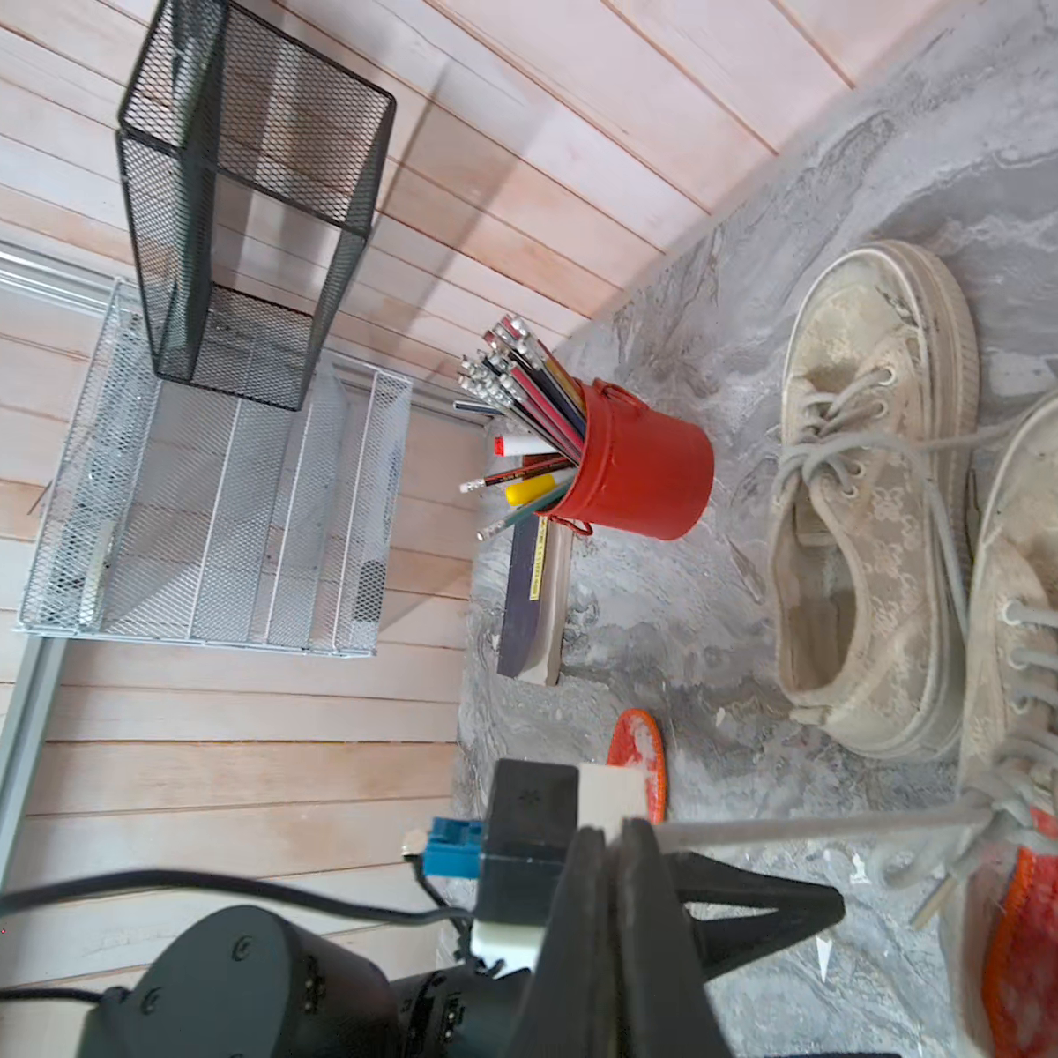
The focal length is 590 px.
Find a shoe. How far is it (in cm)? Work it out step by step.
Pixel: (882, 361)
Edge pixels: (858, 752), (885, 242)
Size in the image = √((885 - 858)² + (752 - 242)²) = 511 px
True size ≈ 23.7 cm
Distance = focal length · true size / size in the image = 590 · 23.7 / 511 = 27.4 cm
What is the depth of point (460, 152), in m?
0.513
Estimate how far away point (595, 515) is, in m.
0.428
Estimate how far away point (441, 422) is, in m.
0.884
